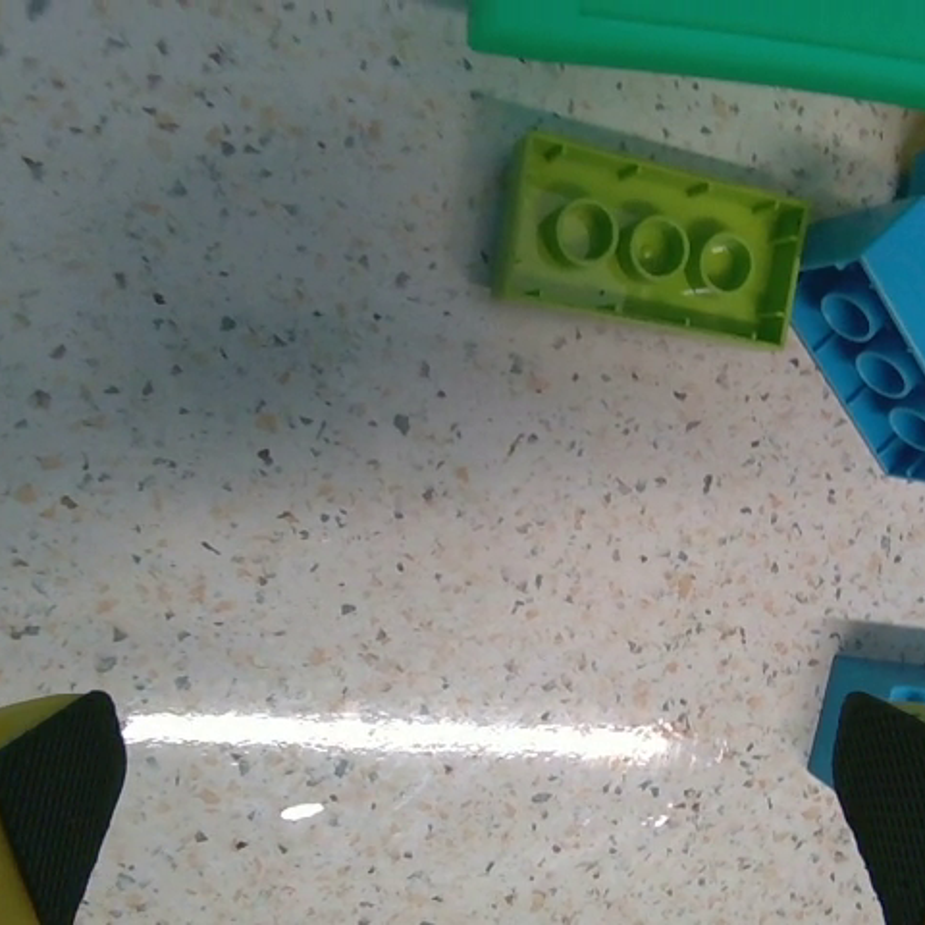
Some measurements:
measured fingertip distance to the green brick @ <648, 241>:
10.7cm.
the blue brick @ <922, 347> left/right of gripper:
Right.
fingertip advance needed to reach the blue brick @ <922, 347>:
7.6cm.
the blue brick @ <922, 347> offset above or below gripper aim (wrist camera):
Up by 2.6cm.
